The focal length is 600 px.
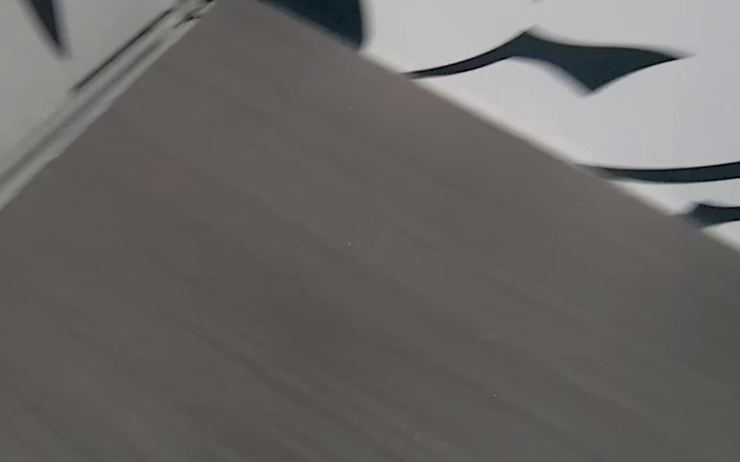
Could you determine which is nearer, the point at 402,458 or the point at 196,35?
the point at 402,458

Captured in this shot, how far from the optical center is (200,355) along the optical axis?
30.5 centimetres

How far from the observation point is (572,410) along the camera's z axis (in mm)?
354

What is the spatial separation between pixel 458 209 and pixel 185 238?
0.597 feet

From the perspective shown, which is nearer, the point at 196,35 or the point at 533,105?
the point at 196,35

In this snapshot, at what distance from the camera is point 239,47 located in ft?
1.48

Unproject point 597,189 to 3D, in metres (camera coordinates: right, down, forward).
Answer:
(0.157, -0.029, 0.470)

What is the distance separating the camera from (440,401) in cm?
33.3

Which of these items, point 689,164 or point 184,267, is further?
point 689,164

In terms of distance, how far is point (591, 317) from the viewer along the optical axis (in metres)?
0.40

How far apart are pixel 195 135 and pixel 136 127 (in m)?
0.04

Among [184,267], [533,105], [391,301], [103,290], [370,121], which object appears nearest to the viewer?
[103,290]

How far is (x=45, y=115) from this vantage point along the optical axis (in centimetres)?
41.0

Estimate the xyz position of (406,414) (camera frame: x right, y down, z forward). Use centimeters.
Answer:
(1.6, 8.9, 32.3)

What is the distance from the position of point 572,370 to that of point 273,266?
0.18 metres

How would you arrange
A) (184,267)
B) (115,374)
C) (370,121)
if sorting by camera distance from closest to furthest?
(115,374) < (184,267) < (370,121)

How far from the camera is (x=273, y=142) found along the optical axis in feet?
1.33

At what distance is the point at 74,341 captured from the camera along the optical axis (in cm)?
28.7

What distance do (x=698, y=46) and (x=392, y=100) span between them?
191 mm

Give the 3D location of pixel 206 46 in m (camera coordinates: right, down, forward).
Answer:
(-0.126, -0.133, 0.442)

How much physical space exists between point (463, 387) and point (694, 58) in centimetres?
24.9

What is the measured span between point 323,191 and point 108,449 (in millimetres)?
197

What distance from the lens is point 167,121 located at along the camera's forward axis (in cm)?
38.7
